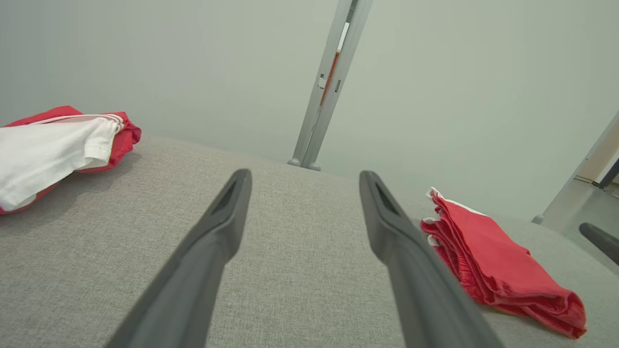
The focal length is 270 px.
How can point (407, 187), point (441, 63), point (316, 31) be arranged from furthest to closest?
point (407, 187)
point (441, 63)
point (316, 31)

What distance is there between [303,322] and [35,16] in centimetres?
87.7

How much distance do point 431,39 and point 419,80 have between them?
107 millimetres

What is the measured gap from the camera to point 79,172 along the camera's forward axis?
0.978 feet

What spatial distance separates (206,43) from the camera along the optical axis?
0.646 metres

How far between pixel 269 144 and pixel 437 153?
532mm

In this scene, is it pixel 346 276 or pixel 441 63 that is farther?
pixel 441 63

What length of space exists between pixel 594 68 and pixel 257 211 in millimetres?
1110

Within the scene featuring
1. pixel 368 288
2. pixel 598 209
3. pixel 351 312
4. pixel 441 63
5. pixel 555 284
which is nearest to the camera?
pixel 351 312

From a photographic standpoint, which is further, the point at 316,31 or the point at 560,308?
the point at 316,31

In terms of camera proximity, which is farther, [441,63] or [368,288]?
[441,63]

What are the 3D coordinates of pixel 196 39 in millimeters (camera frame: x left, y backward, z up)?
(279, -640, 331)

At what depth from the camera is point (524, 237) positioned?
52.1 cm

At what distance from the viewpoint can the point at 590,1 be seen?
712 mm

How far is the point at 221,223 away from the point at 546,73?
3.504 feet

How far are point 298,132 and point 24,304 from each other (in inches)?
26.53

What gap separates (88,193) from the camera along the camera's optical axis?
276mm

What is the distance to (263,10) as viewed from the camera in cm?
62.8

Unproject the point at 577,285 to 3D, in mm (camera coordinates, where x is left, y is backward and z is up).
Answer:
(-409, -419, -171)

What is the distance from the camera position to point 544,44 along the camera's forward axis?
0.756 metres

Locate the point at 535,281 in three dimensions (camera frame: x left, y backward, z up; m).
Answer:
(-0.252, -0.310, -0.120)

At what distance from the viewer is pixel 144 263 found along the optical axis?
0.228 m

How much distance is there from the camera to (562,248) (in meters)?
0.536
